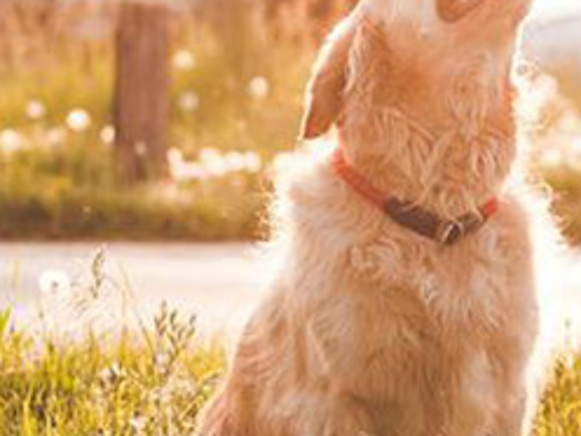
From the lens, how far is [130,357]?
4617 mm

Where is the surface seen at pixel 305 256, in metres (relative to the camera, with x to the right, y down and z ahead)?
(0.03, 0.08, 3.69)

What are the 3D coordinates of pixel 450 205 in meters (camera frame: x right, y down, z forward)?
(0.34, -0.03, 3.78)

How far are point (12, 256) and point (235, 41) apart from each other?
4.17 metres

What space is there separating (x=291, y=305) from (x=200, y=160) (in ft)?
20.1

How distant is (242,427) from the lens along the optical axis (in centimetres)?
373

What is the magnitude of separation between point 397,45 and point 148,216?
196 inches

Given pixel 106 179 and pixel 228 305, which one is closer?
pixel 228 305

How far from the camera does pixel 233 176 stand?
9.21m

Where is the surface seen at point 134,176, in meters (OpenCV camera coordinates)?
(-0.81, -0.22, 9.31)

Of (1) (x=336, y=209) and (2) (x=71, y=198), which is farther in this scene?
(2) (x=71, y=198)

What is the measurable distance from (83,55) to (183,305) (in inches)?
221

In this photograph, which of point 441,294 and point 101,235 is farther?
point 101,235

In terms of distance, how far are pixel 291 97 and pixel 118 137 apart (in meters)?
1.95

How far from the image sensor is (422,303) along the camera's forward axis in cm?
357

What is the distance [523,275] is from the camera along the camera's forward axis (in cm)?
373

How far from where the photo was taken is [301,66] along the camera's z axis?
454 inches

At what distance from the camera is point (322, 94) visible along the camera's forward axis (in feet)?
12.6

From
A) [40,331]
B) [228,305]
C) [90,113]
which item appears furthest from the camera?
[90,113]

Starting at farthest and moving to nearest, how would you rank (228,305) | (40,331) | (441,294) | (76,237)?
(76,237) > (228,305) > (40,331) > (441,294)

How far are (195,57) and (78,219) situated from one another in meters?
3.23

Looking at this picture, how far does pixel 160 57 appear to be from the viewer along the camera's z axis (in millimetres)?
9237

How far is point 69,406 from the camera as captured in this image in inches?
168
